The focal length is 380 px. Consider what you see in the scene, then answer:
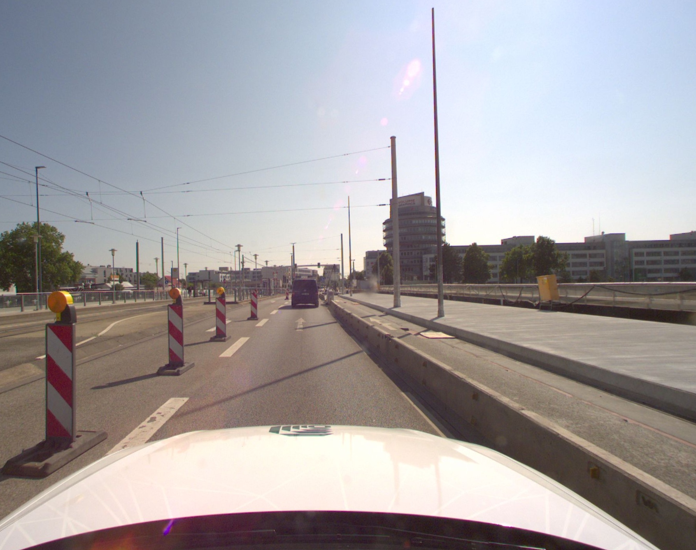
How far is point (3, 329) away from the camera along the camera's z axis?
35.7 feet

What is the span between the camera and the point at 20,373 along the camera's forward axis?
18.1ft

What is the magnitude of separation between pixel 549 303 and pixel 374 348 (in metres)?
12.0

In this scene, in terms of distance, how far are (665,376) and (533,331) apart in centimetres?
486

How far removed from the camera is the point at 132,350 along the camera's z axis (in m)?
8.22

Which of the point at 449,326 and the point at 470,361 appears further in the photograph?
the point at 449,326

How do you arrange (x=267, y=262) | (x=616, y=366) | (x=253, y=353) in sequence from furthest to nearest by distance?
(x=267, y=262) > (x=253, y=353) > (x=616, y=366)

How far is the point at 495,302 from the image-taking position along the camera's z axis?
2246 cm

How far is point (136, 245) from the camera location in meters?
64.2

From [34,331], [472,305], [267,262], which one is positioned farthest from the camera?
[267,262]

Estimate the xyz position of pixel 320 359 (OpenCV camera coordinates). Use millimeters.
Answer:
(-619, 1691, 7654)

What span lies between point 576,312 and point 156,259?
120ft

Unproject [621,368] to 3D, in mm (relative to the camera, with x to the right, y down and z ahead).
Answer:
(4024, 1380, 6313)

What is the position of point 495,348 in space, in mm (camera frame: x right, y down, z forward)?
(3410, 1736, 9608)

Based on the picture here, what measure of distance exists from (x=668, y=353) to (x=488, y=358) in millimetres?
2831

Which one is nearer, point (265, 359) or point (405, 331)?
point (265, 359)

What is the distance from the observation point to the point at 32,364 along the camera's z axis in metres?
5.98

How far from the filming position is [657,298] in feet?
42.4

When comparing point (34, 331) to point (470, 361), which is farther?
point (34, 331)

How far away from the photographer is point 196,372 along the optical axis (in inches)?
254

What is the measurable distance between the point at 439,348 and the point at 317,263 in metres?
67.1

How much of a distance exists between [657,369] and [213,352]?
25.6 feet

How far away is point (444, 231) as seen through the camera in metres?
15.0
